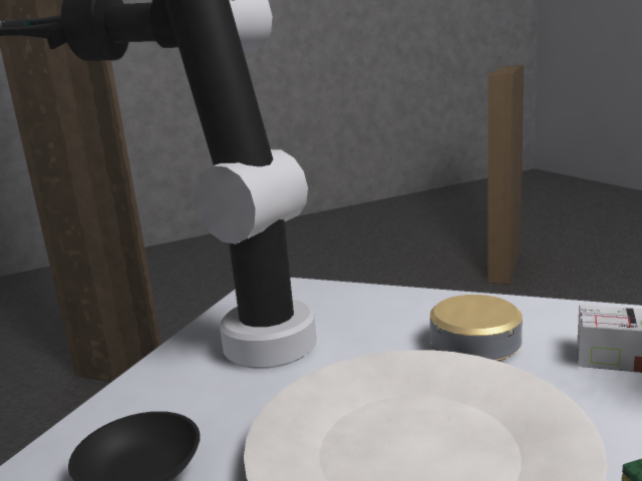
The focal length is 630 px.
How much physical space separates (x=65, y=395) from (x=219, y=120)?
1.735 m

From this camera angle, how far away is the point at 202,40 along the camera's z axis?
0.531 m

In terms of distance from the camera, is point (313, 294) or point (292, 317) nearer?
point (292, 317)

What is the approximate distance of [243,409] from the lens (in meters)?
0.528

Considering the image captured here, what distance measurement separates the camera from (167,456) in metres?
0.468

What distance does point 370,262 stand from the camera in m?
2.941

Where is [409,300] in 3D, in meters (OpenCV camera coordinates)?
(0.101, 0.068, 0.713)

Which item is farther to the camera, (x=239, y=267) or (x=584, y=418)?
(x=239, y=267)

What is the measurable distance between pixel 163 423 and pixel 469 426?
0.236m

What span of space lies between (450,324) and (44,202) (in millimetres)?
1662

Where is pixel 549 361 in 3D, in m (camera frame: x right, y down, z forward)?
(0.204, 0.108, 0.562)

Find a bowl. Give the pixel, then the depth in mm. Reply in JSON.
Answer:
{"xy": [136, 449], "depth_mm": 479}

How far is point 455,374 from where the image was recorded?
0.530m

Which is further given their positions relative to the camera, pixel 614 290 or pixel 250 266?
pixel 614 290

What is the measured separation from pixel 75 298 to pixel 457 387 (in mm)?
1724

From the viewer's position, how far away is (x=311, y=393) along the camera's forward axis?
517 millimetres

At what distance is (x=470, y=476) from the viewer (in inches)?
16.57

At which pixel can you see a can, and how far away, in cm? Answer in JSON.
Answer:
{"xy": [476, 327], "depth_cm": 56.0}

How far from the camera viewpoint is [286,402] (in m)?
0.503
